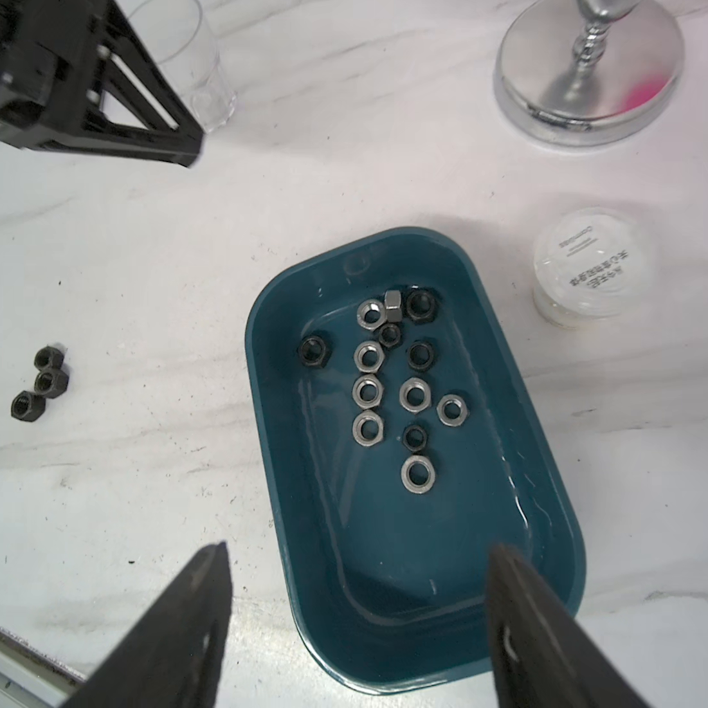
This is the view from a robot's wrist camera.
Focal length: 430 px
How far left or right of the fingertips is the teal storage box located at 424,570? Measure in inches. Answer in a sentence. For the fingers to line up with the teal storage box located at 424,570, the hand should shift 1.6 inches to the right.
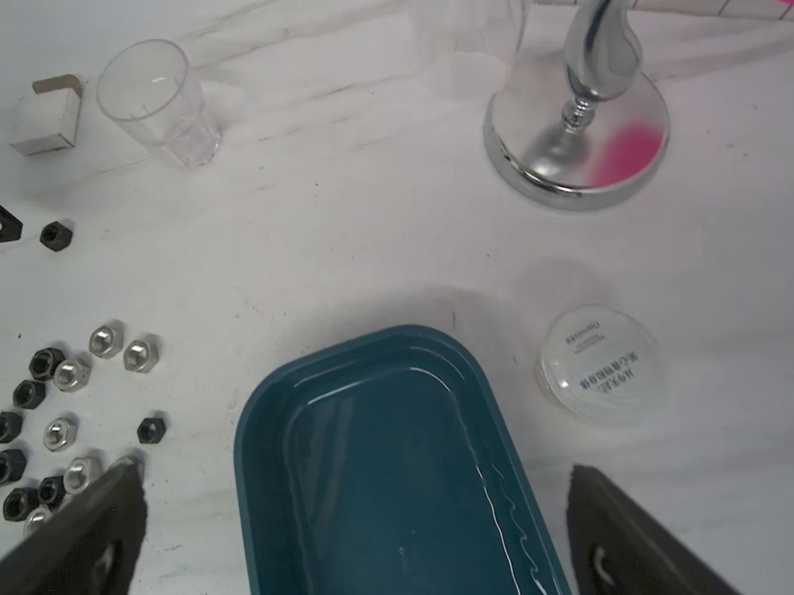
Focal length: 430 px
How far left or right of the fingertips is the empty dark teal storage box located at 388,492? Measure in inches. Answer in a sentence. For the fingers to line up with the empty dark teal storage box, the hand should shift 0.8 inches to the right.
